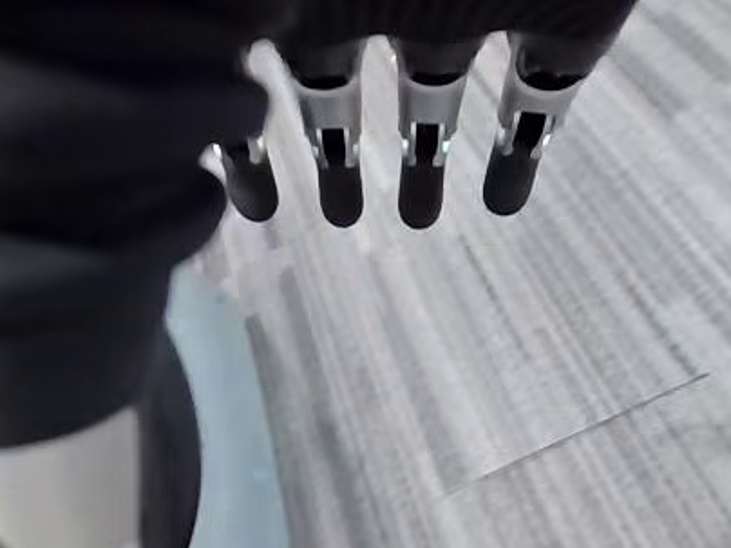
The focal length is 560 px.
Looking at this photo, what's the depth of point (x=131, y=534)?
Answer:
Approximately 0.124 metres.
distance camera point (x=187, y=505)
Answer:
Approximately 0.466 metres.
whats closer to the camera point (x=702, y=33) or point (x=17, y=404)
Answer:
Point (x=17, y=404).
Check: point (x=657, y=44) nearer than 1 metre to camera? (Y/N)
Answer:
Y.
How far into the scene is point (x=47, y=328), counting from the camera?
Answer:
Approximately 0.071 metres.
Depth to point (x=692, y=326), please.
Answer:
Approximately 0.502 metres.
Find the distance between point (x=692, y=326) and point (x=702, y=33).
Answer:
Approximately 0.384 metres.
